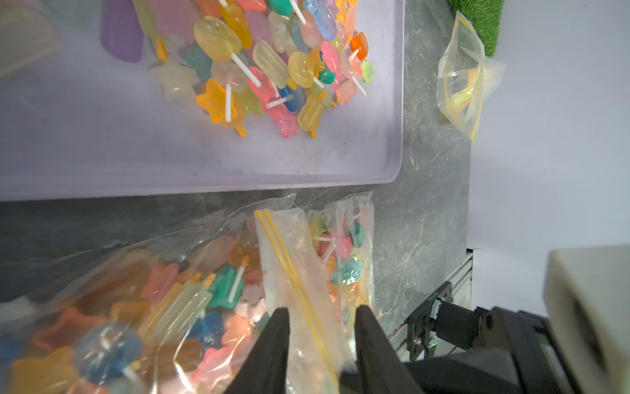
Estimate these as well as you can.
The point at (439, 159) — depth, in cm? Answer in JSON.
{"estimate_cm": 40.7}
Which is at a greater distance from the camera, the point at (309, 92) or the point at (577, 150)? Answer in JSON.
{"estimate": "point at (577, 150)"}
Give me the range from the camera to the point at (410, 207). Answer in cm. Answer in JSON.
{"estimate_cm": 32.8}
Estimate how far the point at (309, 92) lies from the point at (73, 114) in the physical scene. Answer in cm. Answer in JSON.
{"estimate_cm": 13.3}
